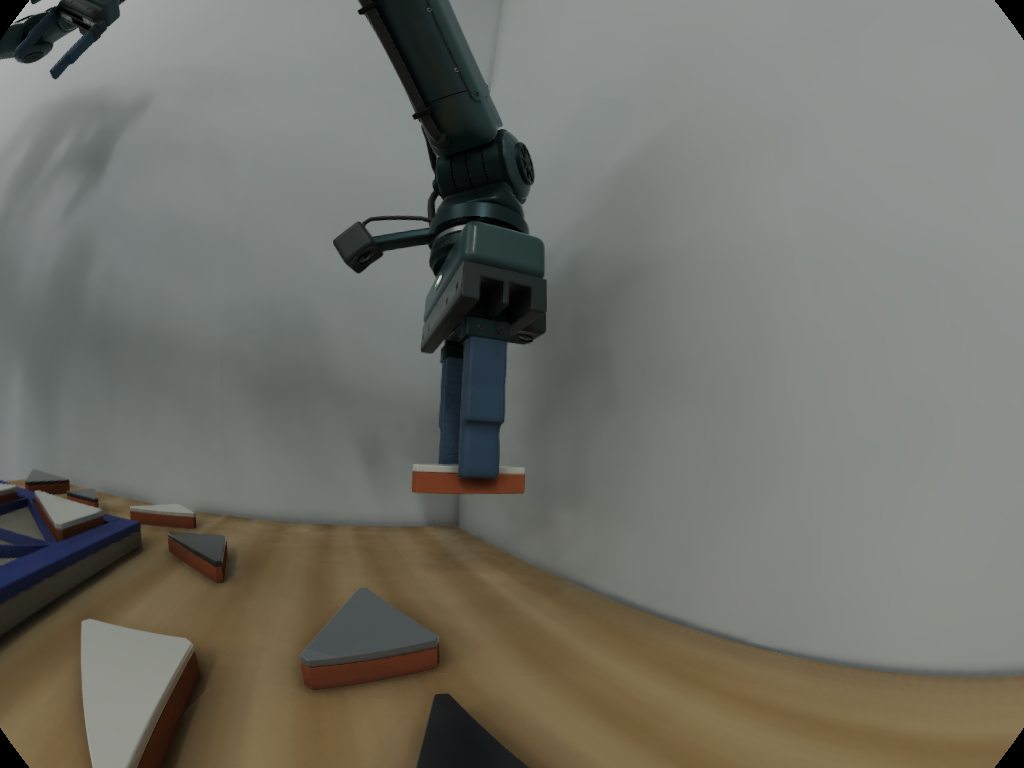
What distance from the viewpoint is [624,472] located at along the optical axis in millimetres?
228

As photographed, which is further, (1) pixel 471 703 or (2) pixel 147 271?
(2) pixel 147 271

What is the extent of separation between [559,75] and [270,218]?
42.1 cm

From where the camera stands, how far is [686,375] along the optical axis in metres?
0.195

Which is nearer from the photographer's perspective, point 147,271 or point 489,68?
point 147,271

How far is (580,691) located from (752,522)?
0.110 meters

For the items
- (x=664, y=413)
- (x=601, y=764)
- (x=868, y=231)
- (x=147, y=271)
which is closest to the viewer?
(x=601, y=764)

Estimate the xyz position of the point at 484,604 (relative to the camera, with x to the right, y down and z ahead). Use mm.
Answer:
(-17, 136, 202)

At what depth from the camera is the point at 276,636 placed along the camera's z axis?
121 mm

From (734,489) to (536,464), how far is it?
186 millimetres

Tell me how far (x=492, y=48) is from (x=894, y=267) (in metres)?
0.963

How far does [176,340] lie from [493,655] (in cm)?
46.2

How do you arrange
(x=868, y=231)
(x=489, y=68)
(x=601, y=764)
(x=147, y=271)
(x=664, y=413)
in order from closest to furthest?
(x=601, y=764), (x=868, y=231), (x=664, y=413), (x=147, y=271), (x=489, y=68)

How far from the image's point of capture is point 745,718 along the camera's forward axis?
7.2 cm

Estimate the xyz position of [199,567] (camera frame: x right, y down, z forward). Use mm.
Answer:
(-202, 119, 159)

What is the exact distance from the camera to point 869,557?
0.089 m

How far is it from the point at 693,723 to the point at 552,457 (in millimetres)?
231

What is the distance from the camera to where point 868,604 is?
3.23 inches

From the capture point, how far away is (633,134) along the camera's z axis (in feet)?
0.798

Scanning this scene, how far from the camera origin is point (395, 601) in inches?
7.59

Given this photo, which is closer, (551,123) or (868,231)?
(868,231)

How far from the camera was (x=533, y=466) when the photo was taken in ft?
1.060

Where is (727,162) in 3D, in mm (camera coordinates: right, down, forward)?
(129, -133, 169)
